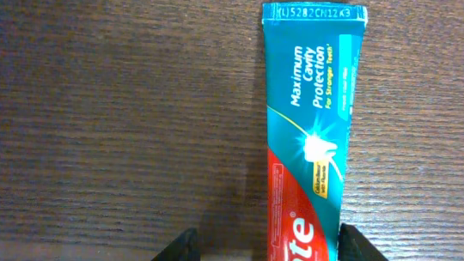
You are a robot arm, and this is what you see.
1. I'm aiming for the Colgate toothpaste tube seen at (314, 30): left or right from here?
right
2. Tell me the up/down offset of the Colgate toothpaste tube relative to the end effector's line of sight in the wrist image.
6.6 centimeters up
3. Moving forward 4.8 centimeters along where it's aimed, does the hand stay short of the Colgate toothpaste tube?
no
